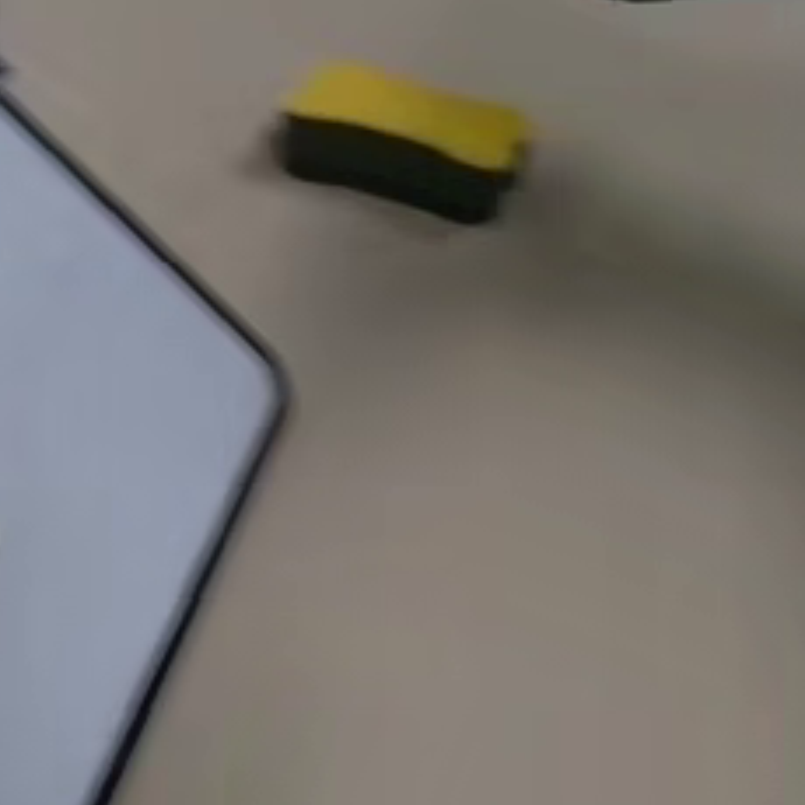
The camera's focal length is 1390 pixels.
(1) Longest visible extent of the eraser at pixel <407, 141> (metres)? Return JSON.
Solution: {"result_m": 0.068}
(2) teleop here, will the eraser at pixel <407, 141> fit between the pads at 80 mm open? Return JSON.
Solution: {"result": true}
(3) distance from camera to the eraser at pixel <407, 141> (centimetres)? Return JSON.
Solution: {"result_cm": 37.7}
